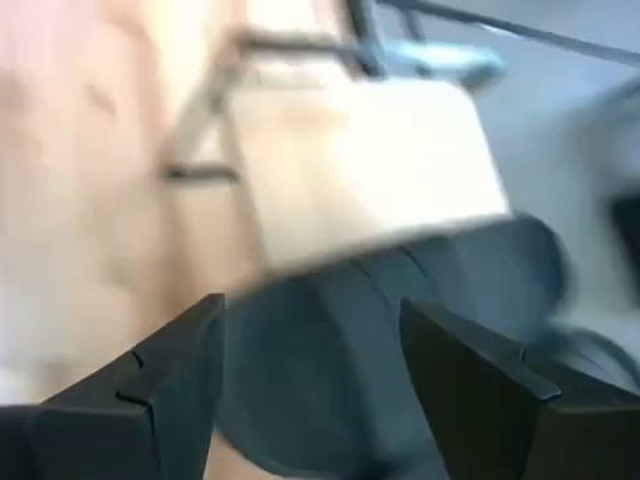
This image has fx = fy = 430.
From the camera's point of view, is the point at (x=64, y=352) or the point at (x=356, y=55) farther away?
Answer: the point at (x=64, y=352)
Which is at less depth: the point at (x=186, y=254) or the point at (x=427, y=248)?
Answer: the point at (x=427, y=248)
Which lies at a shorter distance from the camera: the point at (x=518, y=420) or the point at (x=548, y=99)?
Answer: the point at (x=518, y=420)
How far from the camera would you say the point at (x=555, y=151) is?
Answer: ~89.7 inches
